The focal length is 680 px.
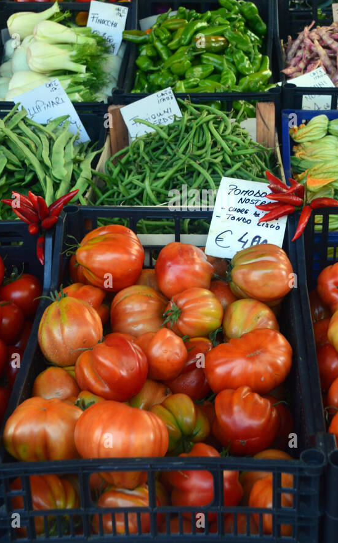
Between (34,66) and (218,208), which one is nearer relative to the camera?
(218,208)

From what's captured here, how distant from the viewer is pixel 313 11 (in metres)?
3.93

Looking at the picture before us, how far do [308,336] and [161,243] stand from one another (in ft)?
2.15

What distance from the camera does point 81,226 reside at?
2238 mm

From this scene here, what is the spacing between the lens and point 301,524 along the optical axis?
1.42 m

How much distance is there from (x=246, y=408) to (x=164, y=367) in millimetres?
249

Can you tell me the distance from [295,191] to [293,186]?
0.02 meters

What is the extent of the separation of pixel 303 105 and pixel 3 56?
69.2 inches

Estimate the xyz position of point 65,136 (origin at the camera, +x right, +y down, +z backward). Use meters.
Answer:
(-0.44, -0.57, -2.85)

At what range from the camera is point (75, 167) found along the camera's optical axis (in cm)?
274

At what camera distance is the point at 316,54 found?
12.0 ft

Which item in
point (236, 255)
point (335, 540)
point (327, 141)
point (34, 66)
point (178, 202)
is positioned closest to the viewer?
point (335, 540)

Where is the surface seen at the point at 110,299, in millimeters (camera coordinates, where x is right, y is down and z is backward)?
(-180, 85, -2118)

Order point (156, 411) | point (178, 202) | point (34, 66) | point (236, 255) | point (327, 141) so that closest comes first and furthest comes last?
point (156, 411) → point (236, 255) → point (178, 202) → point (327, 141) → point (34, 66)

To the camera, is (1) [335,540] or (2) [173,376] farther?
(2) [173,376]

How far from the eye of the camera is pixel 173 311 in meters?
1.86

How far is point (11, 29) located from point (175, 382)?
265 cm

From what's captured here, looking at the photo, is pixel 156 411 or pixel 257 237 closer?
pixel 156 411

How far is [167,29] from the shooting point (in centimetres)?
362

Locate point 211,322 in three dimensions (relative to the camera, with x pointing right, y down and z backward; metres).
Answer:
(0.12, 0.14, -1.87)

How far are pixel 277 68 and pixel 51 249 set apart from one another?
2.15 metres

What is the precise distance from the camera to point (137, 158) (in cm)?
271

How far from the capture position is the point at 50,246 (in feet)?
7.07
